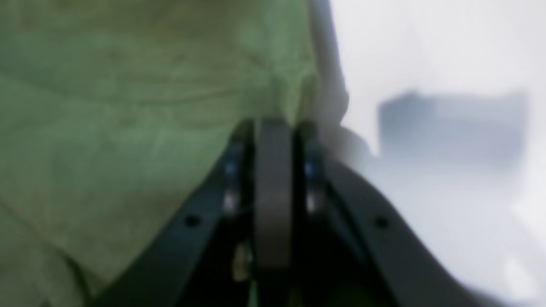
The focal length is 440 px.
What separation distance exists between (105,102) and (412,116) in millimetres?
103

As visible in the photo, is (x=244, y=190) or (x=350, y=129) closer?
(x=244, y=190)

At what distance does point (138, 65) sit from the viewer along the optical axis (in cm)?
15.0

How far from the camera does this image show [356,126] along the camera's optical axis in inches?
6.01

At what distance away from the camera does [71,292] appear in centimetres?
15.3

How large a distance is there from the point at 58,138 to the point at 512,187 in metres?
0.154

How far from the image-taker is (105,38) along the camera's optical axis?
0.151 metres

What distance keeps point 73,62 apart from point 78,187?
4.3cm

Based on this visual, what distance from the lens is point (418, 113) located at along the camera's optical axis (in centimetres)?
14.7

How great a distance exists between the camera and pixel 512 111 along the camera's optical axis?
140mm

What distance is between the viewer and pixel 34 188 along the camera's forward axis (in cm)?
15.0

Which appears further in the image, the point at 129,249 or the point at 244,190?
the point at 129,249

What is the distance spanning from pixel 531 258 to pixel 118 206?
141mm

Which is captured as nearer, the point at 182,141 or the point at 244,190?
the point at 244,190

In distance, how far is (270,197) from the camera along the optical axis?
3.54 inches

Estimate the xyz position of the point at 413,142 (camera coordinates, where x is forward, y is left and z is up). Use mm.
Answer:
(149, -48, 4)

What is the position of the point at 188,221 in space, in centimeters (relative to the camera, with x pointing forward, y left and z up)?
(8.6, 1.6, -1.3)

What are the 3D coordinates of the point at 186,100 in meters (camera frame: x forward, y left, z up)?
(0.148, 0.028, 0.017)

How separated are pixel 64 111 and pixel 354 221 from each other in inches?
4.53

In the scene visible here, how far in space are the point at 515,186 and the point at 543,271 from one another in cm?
3.2

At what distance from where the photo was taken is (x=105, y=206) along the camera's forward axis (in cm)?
14.6
